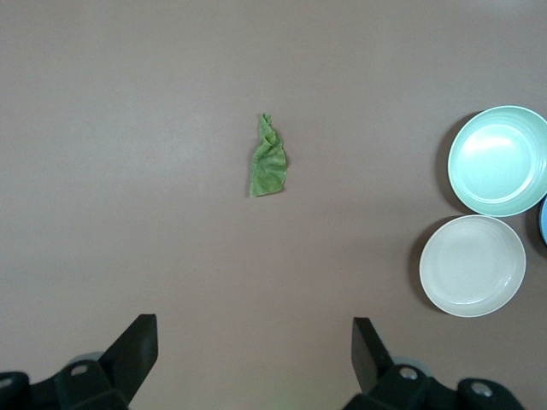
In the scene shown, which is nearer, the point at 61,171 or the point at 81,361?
the point at 81,361

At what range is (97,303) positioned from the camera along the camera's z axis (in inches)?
25.90

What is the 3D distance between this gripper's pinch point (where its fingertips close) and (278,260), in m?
0.479

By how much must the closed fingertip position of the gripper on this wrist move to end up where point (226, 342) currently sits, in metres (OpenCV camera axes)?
(-0.089, 0.206, 0.500)

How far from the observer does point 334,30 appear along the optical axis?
58.6 centimetres

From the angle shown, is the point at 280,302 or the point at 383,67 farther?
the point at 280,302

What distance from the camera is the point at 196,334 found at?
66.4 cm

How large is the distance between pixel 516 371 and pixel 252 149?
0.690m

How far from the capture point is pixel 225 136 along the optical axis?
2.011 ft

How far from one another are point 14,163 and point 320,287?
0.631 meters

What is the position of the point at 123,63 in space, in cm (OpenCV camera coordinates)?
(-27.8, -26.4, 59.7)

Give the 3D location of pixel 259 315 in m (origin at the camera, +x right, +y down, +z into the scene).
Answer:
(-0.033, 0.212, 0.657)

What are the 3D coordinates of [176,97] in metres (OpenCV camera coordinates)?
(-0.183, -0.203, 0.604)

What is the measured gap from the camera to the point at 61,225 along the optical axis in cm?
63.8

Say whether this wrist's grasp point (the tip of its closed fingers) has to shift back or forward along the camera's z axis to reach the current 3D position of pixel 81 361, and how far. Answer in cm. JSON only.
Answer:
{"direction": "back", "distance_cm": 5.2}

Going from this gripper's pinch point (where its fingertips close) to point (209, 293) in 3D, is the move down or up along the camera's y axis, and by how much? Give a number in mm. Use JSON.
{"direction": "down", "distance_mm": 105}

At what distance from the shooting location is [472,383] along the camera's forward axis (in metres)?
0.098

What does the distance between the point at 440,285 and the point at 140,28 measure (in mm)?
735

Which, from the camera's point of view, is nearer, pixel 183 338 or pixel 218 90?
pixel 218 90

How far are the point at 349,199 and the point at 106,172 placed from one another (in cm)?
46.3

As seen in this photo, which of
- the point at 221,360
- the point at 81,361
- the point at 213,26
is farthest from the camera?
the point at 221,360

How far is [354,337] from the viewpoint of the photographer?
0.145 metres

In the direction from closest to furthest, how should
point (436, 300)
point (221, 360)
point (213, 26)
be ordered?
1. point (213, 26)
2. point (436, 300)
3. point (221, 360)

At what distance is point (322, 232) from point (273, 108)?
24.9 cm

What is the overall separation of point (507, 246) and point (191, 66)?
680 mm

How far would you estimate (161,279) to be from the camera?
25.58 inches

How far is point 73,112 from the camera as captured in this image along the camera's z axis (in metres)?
0.610
